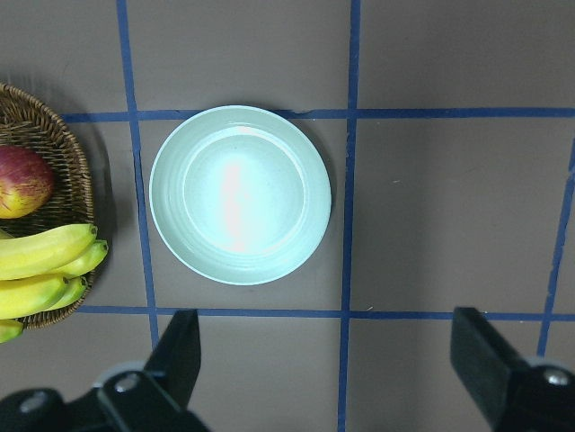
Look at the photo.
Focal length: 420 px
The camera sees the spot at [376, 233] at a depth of 48.0 centimeters.
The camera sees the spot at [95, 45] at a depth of 44.3 centimeters.
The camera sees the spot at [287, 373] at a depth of 53.5 centimeters.
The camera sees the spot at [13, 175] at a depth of 41.6 centimeters.
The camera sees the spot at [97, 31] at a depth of 43.9 centimeters.
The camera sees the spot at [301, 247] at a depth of 47.6 centimeters.
